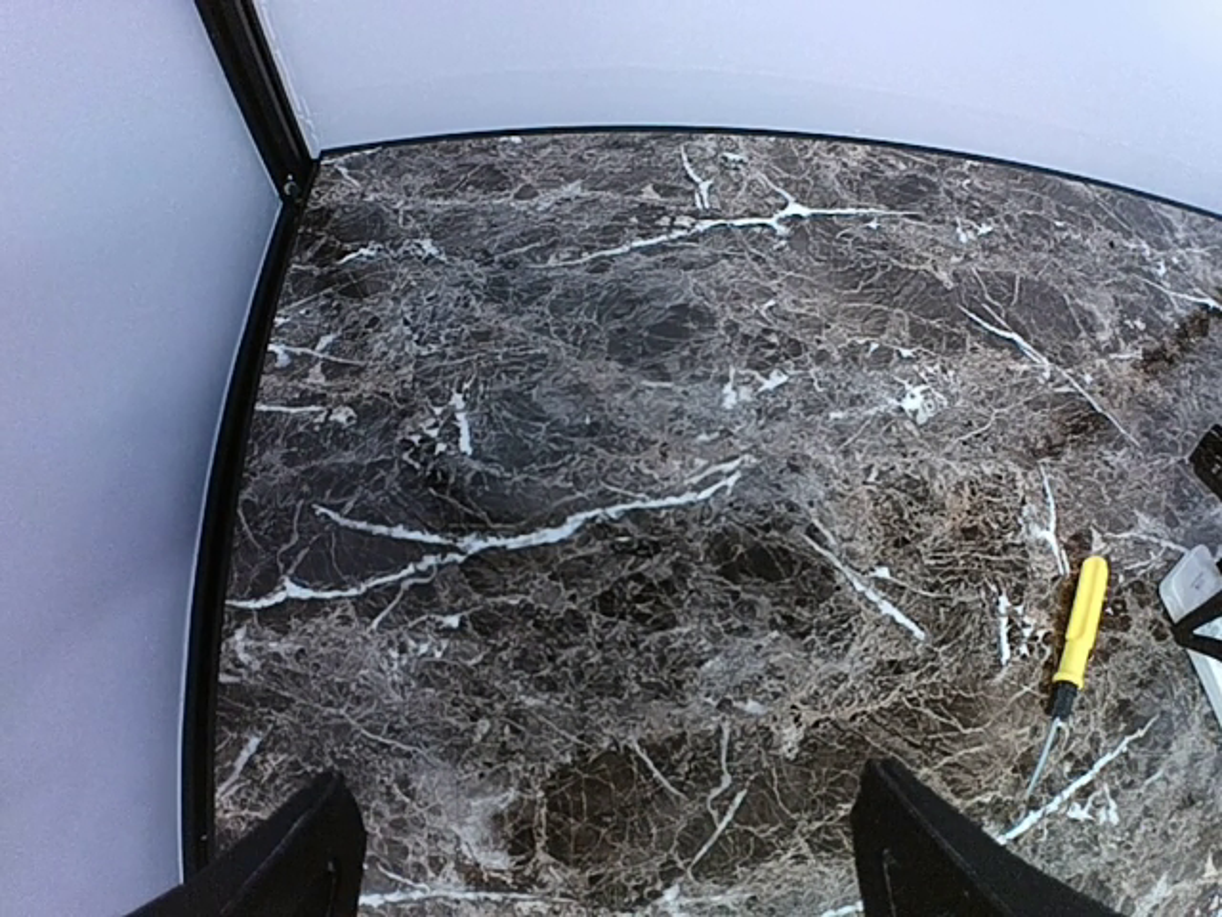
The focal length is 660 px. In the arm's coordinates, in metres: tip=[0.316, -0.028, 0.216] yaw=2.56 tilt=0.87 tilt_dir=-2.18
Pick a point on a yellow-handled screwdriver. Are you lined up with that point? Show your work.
Yellow-handled screwdriver: at (1093, 581)
Spot straight below the gripper: (593, 774)
Error right in the image ≈ 0.288 m
Error up in the image ≈ 0.073 m
Image right, in the arm's axes = (cos(yaw), sin(yaw)) = (cos(2.56), sin(2.56)) = (-0.836, 0.549)
Image up, in the arm's axes = (-sin(yaw), cos(yaw)) = (-0.549, -0.836)
Move = error right · image right + error up · image up = 0.288 · (-0.836, 0.549) + 0.073 · (-0.549, -0.836) = (-0.281, 0.097) m
Goal = tip + move = (0.316, -0.028) + (-0.281, 0.097) = (0.035, 0.069) m
Length of the move = √((-0.281)² + 0.097²) = 0.297 m
Lined up (within 0.02 m)? 0.297 ≥ 0.02, so no
